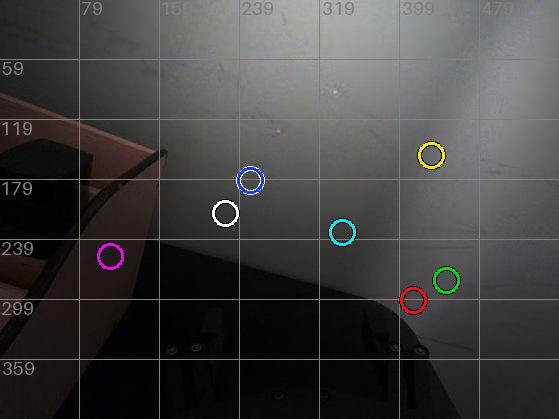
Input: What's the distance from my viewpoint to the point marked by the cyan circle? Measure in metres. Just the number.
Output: 0.382
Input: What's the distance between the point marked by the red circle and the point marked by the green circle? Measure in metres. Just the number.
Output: 0.046
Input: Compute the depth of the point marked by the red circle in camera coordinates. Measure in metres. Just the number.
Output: 0.434
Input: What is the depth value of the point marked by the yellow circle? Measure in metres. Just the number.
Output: 0.344
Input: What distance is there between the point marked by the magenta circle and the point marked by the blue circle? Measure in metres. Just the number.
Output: 0.181
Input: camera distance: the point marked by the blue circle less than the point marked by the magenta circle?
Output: No
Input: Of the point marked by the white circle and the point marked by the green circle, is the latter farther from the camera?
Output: Yes
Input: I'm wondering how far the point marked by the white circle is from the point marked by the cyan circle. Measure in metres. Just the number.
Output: 0.130
